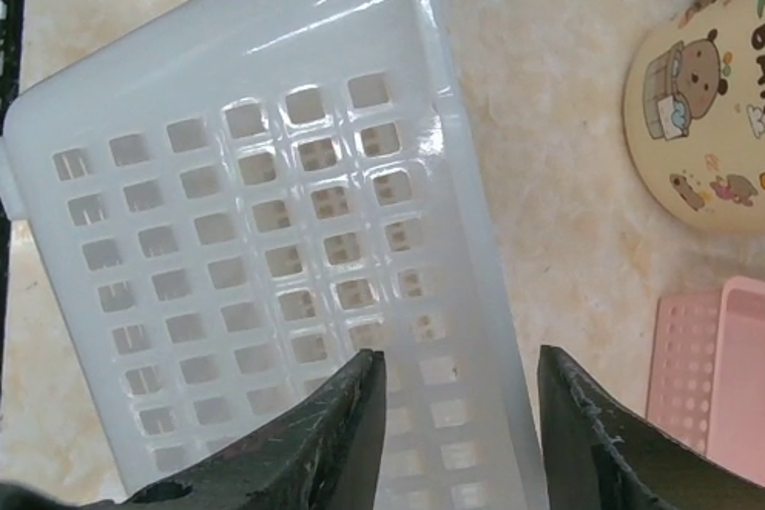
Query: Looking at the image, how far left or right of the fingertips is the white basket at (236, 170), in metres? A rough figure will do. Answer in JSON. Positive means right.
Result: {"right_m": -0.05}
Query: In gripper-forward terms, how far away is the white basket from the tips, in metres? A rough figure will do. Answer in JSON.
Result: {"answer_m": 0.04}
